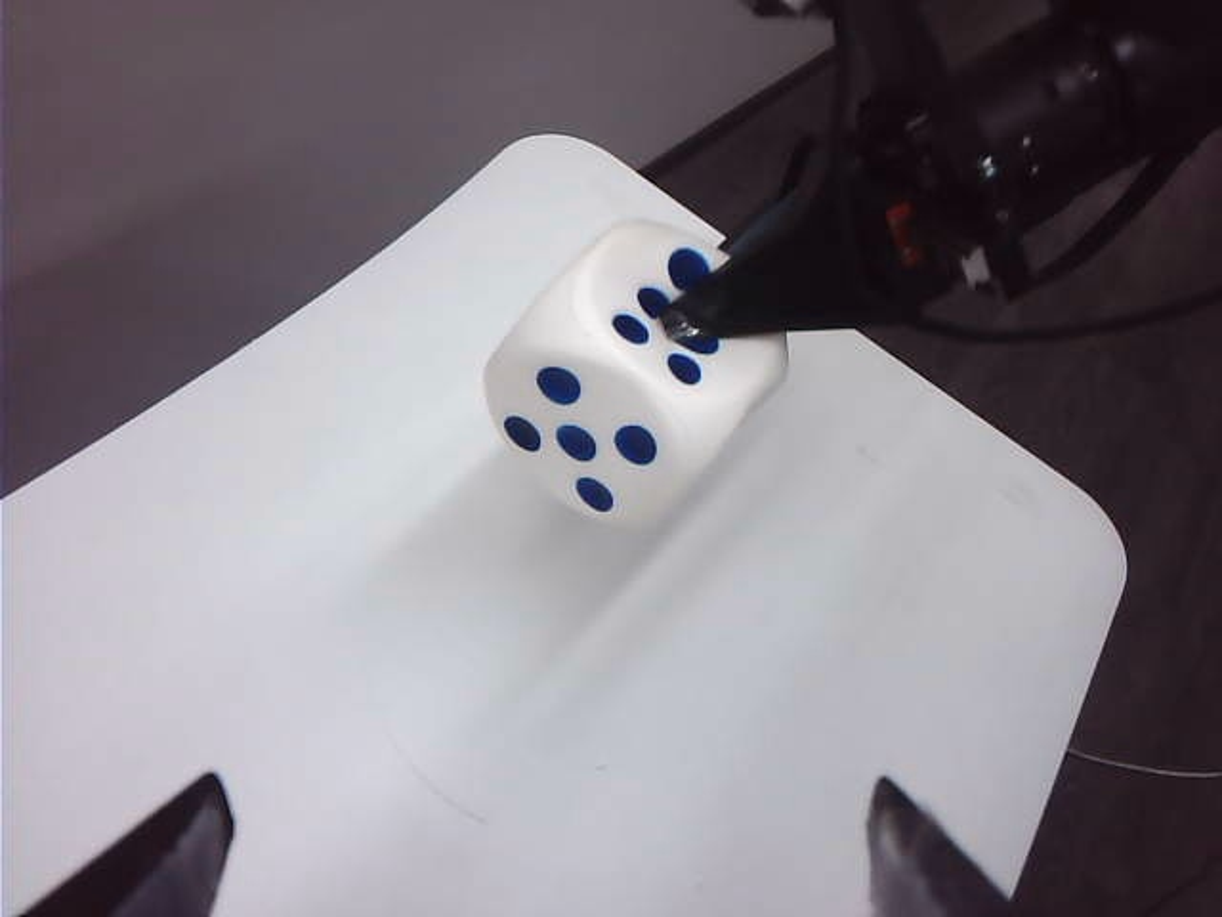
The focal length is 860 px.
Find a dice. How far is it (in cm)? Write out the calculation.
Position in the image: (613, 411)
Opposite edges: (542, 294), (723, 444)
Span in the image = √((723 - 542)² + (444 - 294)²) = 235 px
Actual span ≈ 7.4 cm
Depth = focal length · actual span / span in the image = 860 · 7.4 / 235 = 27.1 cm
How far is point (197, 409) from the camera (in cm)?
40.6
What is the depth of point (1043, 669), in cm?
44.7
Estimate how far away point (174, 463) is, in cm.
38.8
